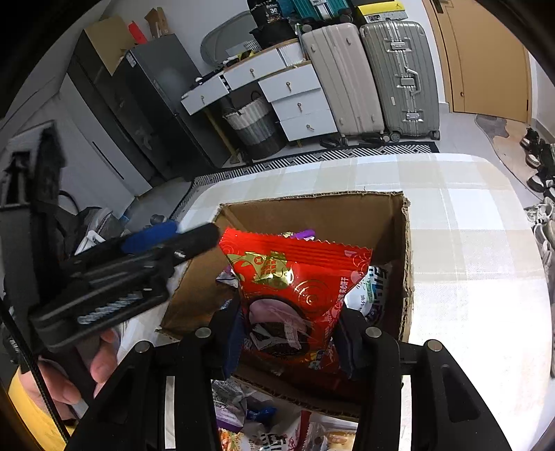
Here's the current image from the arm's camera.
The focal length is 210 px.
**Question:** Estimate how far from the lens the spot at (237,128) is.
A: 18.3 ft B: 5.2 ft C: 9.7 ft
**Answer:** B

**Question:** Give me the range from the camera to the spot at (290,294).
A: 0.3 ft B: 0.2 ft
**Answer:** A

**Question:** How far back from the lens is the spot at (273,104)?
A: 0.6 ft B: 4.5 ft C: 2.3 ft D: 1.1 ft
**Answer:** B

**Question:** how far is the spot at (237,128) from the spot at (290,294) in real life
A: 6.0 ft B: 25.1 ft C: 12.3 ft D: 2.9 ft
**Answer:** A

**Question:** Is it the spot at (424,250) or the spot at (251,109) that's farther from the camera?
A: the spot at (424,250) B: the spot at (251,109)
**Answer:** B

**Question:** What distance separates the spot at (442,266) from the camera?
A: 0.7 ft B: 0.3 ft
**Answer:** A

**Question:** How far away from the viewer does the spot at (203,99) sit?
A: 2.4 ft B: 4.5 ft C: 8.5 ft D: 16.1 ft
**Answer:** B

